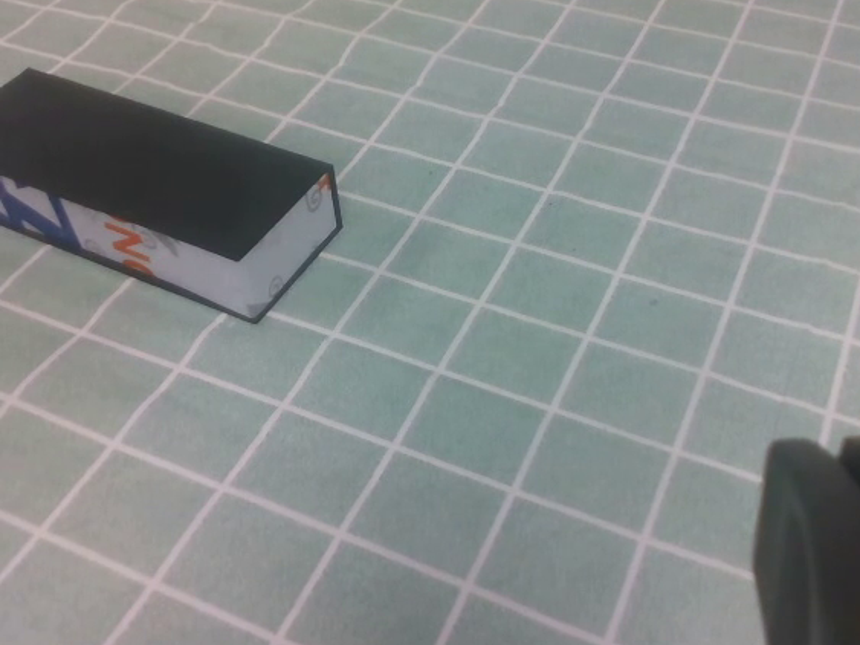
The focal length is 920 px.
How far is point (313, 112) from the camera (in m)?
0.51
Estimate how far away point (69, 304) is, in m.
0.41
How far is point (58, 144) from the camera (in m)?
0.42
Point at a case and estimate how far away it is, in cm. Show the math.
Position in the image: (153, 170)
Opposite edges: (132, 276), (183, 118)
Size in pixels = √((183 − 132)² + (276 − 118)²) = 166 px
Real size ≈ 7.7 cm
Depth = focal length × real size / size in pixels = 920 × 7.7 / 166 = 42.7 cm
